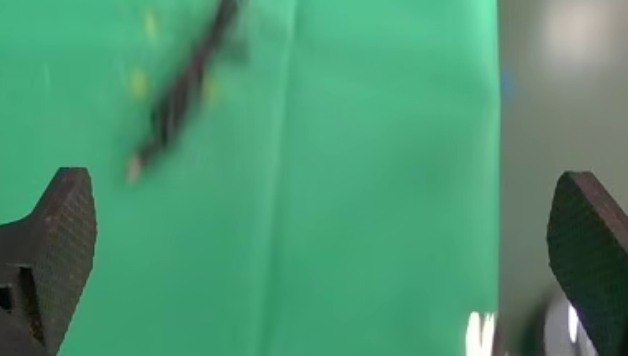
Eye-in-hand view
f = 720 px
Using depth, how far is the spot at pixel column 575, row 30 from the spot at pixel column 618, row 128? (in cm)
9 centimeters
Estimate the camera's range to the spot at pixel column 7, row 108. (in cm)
50 centimeters
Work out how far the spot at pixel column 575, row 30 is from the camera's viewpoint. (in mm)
565 millimeters
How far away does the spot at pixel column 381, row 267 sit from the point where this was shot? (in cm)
46 centimeters
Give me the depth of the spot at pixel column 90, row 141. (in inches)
19 inches
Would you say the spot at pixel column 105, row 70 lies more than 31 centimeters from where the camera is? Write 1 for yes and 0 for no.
1
